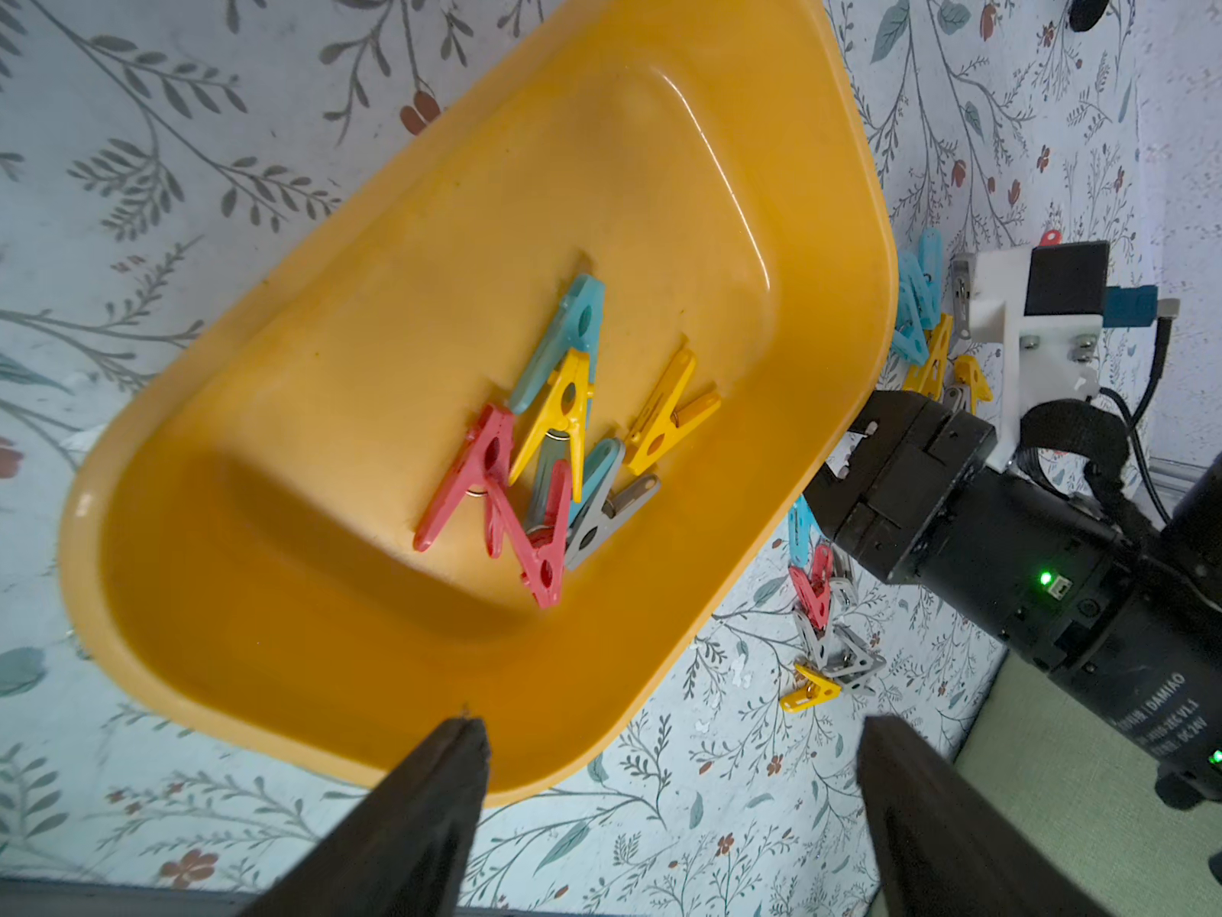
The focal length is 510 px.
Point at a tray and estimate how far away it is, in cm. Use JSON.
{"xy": [305, 517], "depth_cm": 16.5}
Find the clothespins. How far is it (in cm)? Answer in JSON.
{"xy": [542, 459], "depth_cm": 20.0}
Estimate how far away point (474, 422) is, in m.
0.187
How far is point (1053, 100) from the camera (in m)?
0.365
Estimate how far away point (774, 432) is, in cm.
23.1
